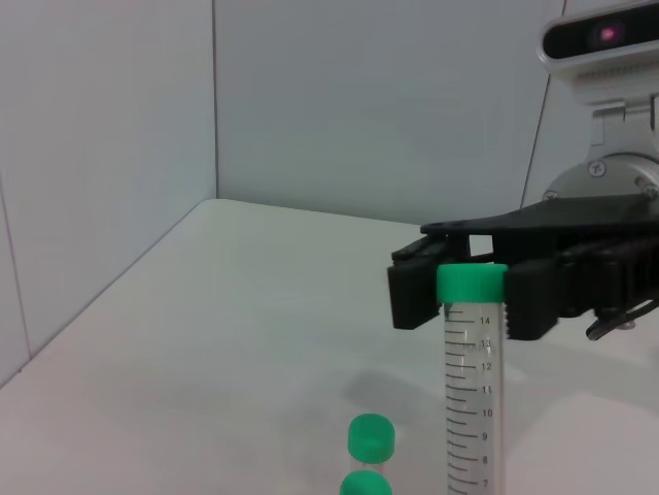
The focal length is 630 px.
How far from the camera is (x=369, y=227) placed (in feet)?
2.490

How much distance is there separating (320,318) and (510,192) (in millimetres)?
316

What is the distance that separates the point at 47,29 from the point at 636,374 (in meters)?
0.531

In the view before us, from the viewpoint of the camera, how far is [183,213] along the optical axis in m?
0.735

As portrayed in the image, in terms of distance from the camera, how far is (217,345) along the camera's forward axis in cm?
52.2

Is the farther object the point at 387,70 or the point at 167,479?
the point at 387,70

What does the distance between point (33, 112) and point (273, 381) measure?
0.859ft

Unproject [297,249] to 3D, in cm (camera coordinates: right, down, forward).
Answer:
(-2.8, -0.1, 69.1)

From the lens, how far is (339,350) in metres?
0.528

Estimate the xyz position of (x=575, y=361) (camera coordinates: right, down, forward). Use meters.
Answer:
(0.215, 0.095, 0.538)

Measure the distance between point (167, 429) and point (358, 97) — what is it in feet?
1.478

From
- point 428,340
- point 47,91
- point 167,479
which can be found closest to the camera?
point 167,479

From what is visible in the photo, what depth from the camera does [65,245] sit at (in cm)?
51.2

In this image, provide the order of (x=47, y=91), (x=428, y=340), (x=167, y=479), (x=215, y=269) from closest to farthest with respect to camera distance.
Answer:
(x=167, y=479) → (x=47, y=91) → (x=428, y=340) → (x=215, y=269)

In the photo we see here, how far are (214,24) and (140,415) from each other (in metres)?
0.470

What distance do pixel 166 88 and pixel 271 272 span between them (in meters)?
0.216

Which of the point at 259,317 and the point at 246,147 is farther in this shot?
the point at 246,147

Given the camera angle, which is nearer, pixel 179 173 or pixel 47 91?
pixel 47 91

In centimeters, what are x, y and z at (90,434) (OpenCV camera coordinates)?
(-15.5, 12.3, 42.3)

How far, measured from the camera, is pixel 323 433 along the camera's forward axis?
439 mm

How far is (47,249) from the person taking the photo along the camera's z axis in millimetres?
491

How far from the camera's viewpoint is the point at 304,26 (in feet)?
2.328

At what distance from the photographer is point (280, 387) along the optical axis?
1.575 feet
